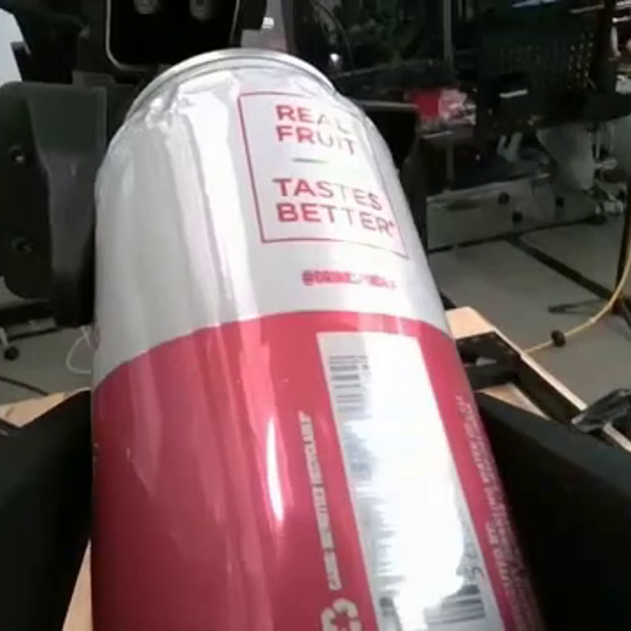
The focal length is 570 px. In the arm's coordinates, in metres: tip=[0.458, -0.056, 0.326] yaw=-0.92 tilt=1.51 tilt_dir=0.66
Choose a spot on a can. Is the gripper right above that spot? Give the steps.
Can: pixel (304, 510)
Spot straight below the gripper: (297, 411)
Error right in the image: about -0.001 m
Error up in the image: about -0.043 m
Image right, in the arm's axes = (cos(yaw), sin(yaw)) = (cos(-0.92), sin(-0.92)) = (0.606, -0.796)
Image up, in the arm's axes = (-sin(yaw), cos(yaw)) = (0.796, 0.606)
Move = error right * image right + error up * image up = -0.001 * (0.606, -0.796) + (-0.043) * (0.796, 0.606) = (-0.035, -0.025) m
Target = tip + move = (0.458, -0.056) + (-0.035, -0.025) = (0.423, -0.081) m
Length of the move = sqrt((-0.035)^2 + (-0.025)^2) = 0.043 m
Lined up (within 0.02 m)? 0.043 >= 0.02, so no
